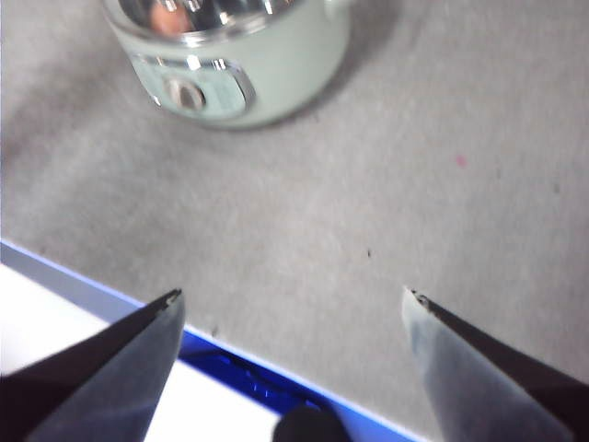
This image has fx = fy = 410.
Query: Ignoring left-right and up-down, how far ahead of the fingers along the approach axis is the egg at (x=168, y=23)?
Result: The egg at (x=168, y=23): 370 millimetres.
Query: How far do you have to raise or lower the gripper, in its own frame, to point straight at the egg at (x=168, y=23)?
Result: Move the gripper 106 millimetres up.
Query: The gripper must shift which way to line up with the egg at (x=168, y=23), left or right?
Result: left
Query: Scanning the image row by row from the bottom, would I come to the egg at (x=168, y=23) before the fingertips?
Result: No.
